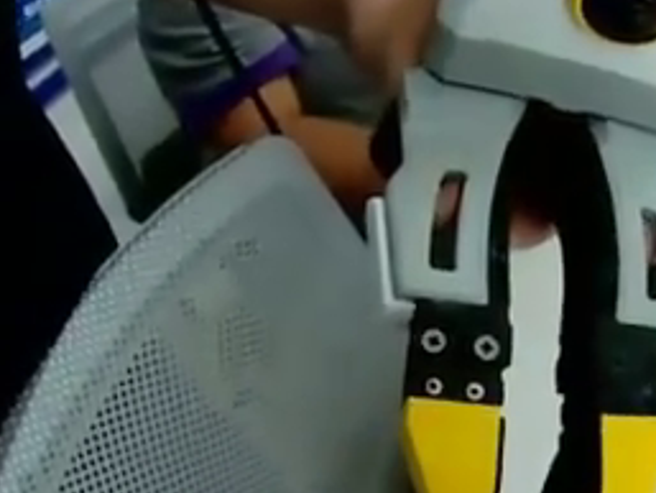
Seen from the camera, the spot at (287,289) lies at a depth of 0.271 m.
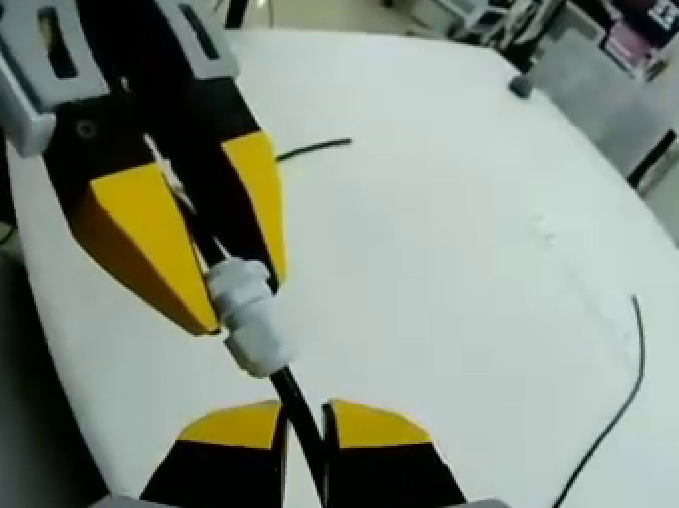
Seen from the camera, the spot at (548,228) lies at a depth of 0.584 m.
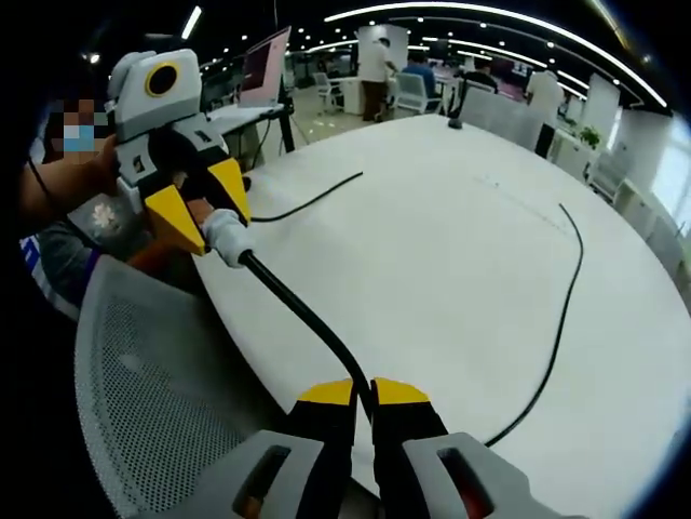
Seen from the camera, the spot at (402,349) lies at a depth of 0.225 m.
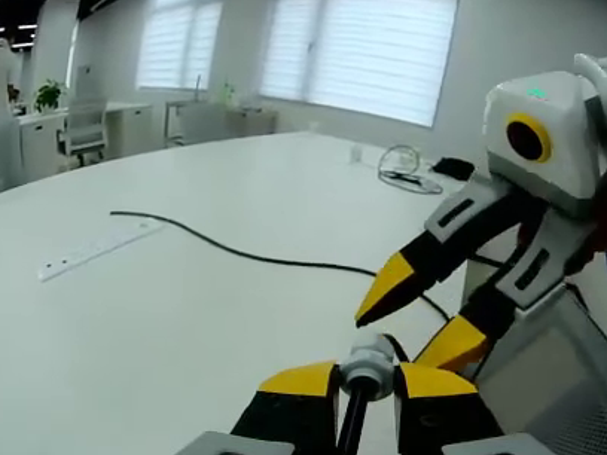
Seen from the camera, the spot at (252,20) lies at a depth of 2.799 m.
